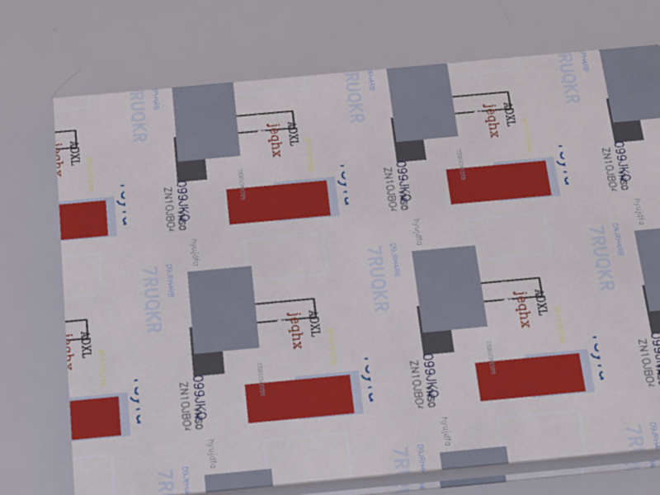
Q1. Please report the distance between the lens and the spot at pixel (181, 383). Answer in centimetres.
A1. 61.2

Q2. Please report the distance between the lens and the spot at pixel (339, 179). Answer in centimetres.
A2. 64.3

Q3. Please report the distance between the lens and the spot at pixel (530, 351). Answer in centimetres.
A3. 61.6

